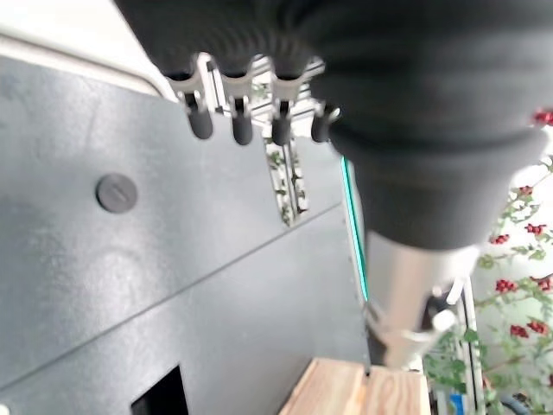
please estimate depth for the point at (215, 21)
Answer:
Roughly 6.7 centimeters from the viewpoint.
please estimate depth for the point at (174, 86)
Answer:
Roughly 11.4 centimeters from the viewpoint.
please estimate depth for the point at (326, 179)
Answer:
Roughly 55.4 centimeters from the viewpoint.
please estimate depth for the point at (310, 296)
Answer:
Roughly 40.6 centimeters from the viewpoint.
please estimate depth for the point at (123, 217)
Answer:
Roughly 16.4 centimeters from the viewpoint.
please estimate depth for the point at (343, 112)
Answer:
Roughly 6.4 centimeters from the viewpoint.
